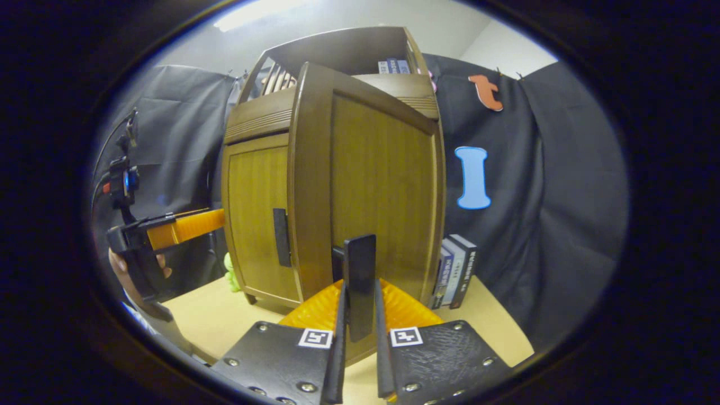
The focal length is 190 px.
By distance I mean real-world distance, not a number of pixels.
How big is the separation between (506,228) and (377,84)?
0.91 metres

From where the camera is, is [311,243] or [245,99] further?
[245,99]

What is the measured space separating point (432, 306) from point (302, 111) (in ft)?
2.26

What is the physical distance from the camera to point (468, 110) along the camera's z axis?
26.05 inches

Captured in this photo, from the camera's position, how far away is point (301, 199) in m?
0.14

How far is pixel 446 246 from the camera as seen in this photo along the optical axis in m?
0.55

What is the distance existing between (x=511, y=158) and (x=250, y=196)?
1.11 meters

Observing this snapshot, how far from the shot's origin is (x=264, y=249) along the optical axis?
0.42 metres

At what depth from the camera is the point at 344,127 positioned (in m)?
0.17

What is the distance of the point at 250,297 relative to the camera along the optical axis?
1.600 feet

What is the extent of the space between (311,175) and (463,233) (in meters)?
0.81

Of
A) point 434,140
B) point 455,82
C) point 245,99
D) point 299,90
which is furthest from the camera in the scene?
point 455,82

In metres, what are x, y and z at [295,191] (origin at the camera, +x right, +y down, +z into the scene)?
(-0.052, -0.014, 0.134)

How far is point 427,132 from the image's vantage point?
0.918 ft

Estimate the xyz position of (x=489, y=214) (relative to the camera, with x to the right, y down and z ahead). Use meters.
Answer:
(0.619, 0.042, 0.709)

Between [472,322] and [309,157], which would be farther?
[472,322]

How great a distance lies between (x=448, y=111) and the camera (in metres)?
0.68
